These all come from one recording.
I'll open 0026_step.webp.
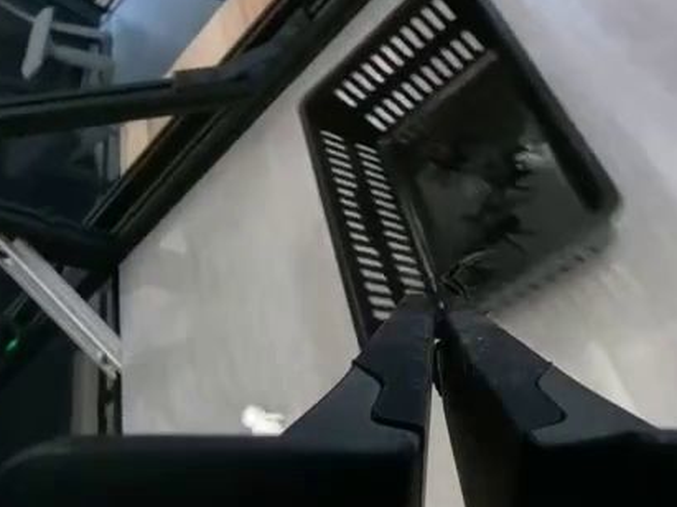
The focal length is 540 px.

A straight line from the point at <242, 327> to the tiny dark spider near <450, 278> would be 7in long.
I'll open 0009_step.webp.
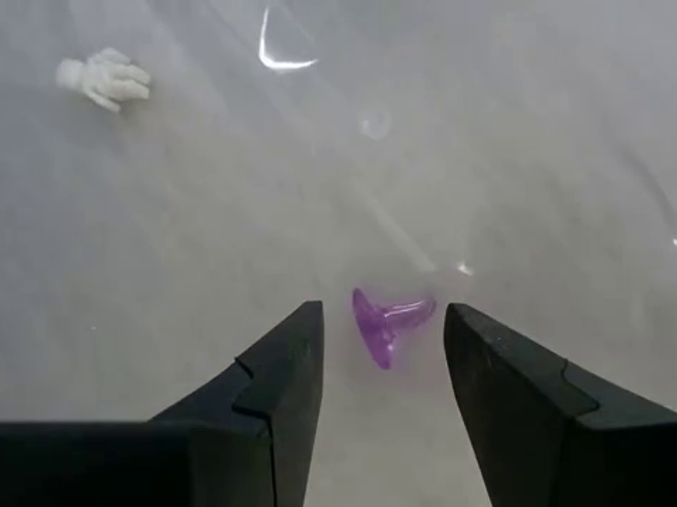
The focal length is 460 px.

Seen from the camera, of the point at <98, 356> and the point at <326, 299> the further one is the point at <98, 356>.
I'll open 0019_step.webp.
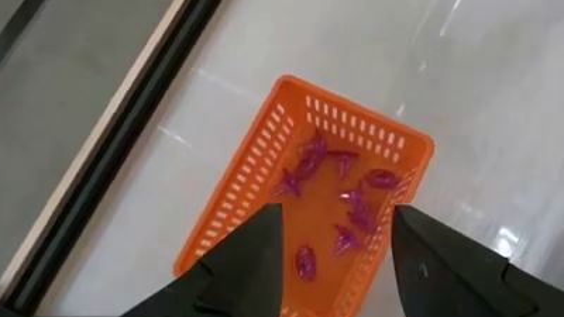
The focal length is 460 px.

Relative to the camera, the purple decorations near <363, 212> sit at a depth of 13in.
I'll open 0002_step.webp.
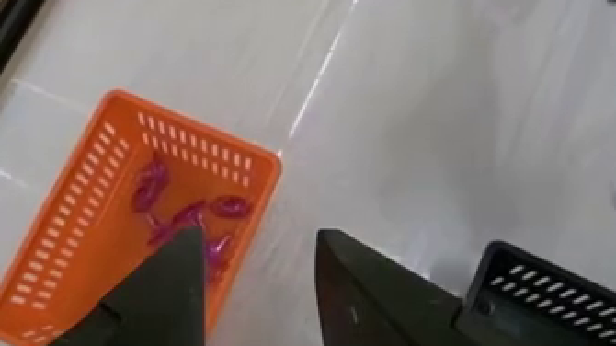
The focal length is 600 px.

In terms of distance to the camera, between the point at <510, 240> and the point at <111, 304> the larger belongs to the point at <510, 240>.
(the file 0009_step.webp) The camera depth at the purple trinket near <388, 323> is 5in.
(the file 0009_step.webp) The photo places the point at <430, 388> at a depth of 5in.
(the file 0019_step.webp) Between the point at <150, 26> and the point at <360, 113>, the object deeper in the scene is the point at <150, 26>.
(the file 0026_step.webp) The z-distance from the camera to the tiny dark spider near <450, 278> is 10in.
